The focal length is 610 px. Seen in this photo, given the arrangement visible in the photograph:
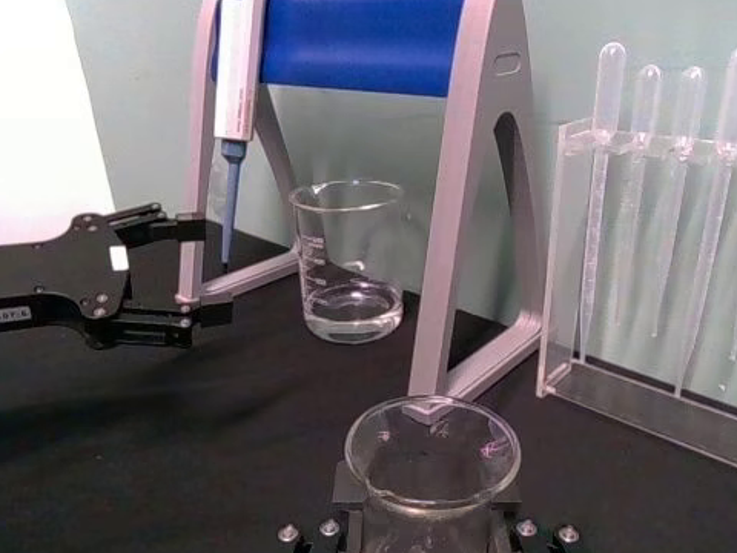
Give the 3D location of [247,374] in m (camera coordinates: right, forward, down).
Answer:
(-0.092, 0.467, 0.075)

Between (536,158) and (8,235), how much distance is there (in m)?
0.888

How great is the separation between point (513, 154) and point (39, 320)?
0.299 meters

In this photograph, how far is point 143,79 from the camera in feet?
2.771

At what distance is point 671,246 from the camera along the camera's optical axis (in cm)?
39.6

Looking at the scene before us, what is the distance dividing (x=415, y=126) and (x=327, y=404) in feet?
0.832

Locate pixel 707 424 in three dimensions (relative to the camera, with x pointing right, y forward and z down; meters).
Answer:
(0.216, 0.373, 0.095)

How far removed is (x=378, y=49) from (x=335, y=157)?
0.225 meters

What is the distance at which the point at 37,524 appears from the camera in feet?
1.103

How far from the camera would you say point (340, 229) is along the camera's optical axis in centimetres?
46.1

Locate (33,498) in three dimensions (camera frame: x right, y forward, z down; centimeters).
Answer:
(-19.5, 35.5, 12.9)

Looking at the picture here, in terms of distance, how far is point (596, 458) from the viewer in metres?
0.357

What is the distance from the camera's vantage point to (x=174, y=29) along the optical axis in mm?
749

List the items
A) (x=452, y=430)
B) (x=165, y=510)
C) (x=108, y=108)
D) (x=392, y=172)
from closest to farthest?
(x=452, y=430) → (x=165, y=510) → (x=392, y=172) → (x=108, y=108)

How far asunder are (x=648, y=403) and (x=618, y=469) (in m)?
0.068

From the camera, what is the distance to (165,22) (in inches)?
29.93

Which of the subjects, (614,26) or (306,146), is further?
(306,146)

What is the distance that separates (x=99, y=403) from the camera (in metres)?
0.440

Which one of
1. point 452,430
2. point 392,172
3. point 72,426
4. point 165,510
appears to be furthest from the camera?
point 392,172

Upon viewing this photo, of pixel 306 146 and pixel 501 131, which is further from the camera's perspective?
pixel 306 146

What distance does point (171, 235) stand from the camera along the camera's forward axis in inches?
15.29

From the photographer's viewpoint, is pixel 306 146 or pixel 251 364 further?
pixel 306 146
